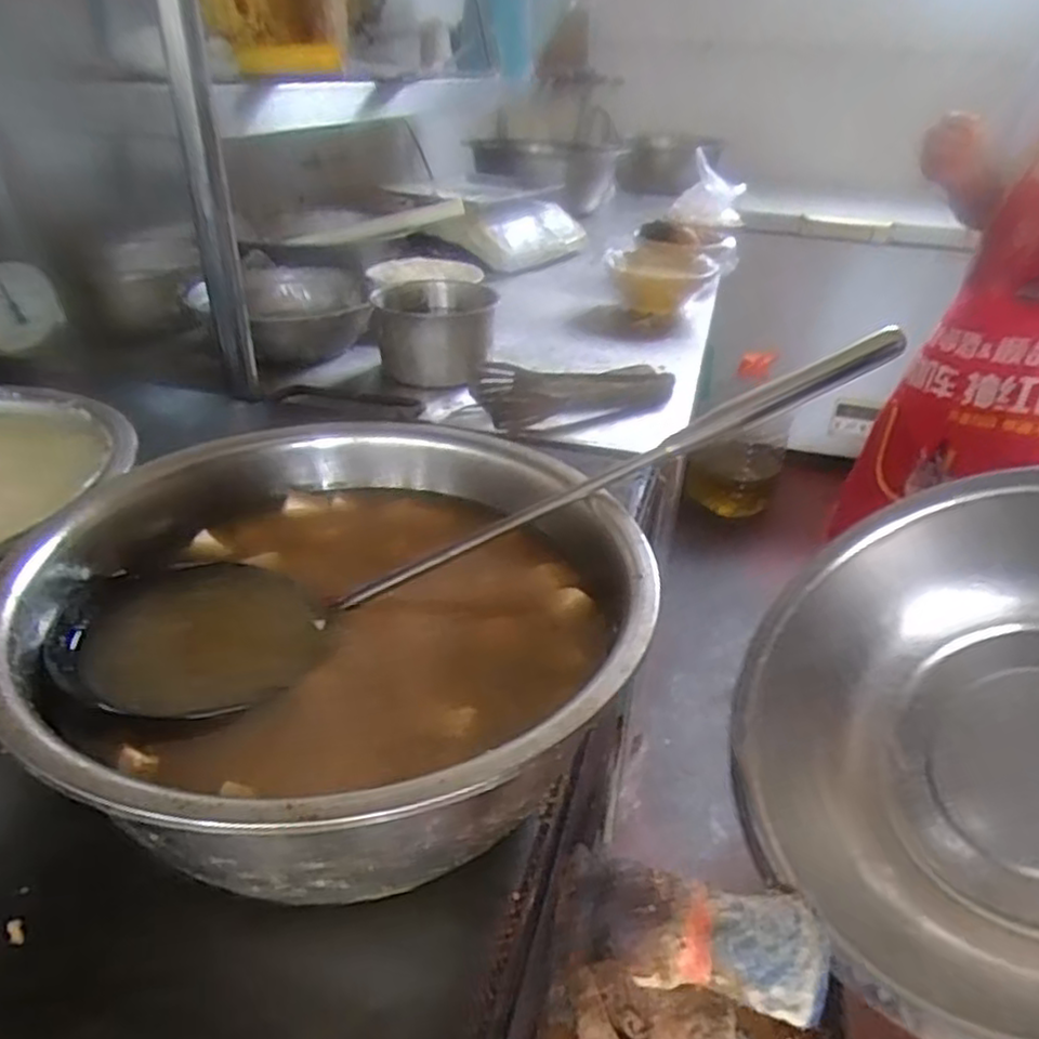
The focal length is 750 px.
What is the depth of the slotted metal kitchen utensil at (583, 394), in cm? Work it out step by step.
Edges: (469, 390), (671, 395)
Physical span ≈ 22.3 cm
Span in pixels = √((671 - 469)² + (395 - 390)²) = 202 px
Distance = focal length × physical span / span in pixels = 750 × 22.3 / 202 = 82.8 cm
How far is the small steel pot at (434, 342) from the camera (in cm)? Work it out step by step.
Edges: (373, 329), (492, 329)
Physical span ≈ 14.1 cm
Span in pixels = 492 - 373 = 119 px
Distance = focal length × physical span / span in pixels = 750 × 14.1 / 119 = 88.9 cm
